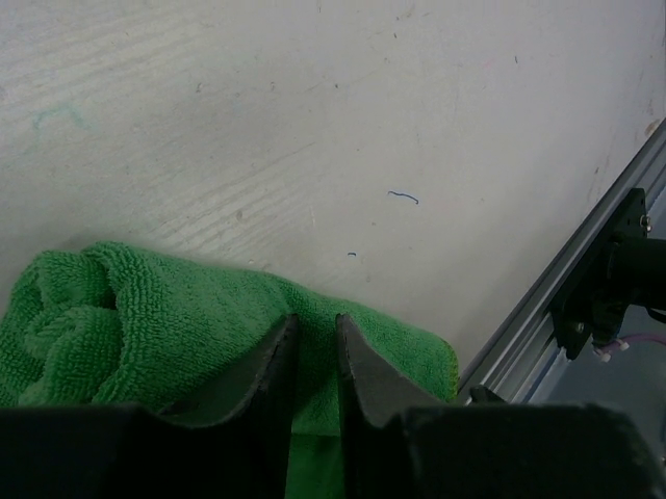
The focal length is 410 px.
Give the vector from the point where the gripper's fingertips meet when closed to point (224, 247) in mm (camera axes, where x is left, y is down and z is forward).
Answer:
(36, -26, 6)

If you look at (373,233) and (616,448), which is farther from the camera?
(373,233)

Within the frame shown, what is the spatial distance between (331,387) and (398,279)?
0.08 m

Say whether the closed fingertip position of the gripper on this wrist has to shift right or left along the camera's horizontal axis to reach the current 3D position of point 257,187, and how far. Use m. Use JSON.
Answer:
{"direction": "left", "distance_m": 0.024}

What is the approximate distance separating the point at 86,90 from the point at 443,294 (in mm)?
201

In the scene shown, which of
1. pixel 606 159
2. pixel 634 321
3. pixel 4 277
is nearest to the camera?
pixel 4 277

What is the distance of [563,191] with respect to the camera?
0.33 meters

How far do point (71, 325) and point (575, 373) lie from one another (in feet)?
1.40

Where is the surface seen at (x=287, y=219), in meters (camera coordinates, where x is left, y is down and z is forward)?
(0.022, -0.014, 0.171)

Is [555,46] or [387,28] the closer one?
[387,28]

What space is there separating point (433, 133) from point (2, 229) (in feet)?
0.63

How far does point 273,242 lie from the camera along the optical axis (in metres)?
0.17

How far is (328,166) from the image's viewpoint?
7.08 inches

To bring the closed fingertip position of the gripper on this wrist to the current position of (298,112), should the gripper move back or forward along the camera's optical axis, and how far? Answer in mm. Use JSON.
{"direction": "forward", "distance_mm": 19}

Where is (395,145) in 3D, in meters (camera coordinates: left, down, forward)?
(-0.028, -0.054, 0.204)

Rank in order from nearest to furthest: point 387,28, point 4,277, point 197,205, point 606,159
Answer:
point 4,277, point 197,205, point 387,28, point 606,159

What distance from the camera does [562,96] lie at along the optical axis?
12.10 inches

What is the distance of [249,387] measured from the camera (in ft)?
0.27

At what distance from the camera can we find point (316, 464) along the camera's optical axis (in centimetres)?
16.5

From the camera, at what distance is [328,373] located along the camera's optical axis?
154mm

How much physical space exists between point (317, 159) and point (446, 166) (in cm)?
9.0

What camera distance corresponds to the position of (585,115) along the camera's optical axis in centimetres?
33.7

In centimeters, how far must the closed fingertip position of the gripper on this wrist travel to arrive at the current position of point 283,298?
1.5

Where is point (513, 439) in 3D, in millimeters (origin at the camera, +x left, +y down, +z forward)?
(-14, 15, 32)

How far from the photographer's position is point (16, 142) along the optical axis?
11.2 centimetres

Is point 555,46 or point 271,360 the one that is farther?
point 555,46

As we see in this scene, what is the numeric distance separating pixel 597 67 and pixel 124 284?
396mm
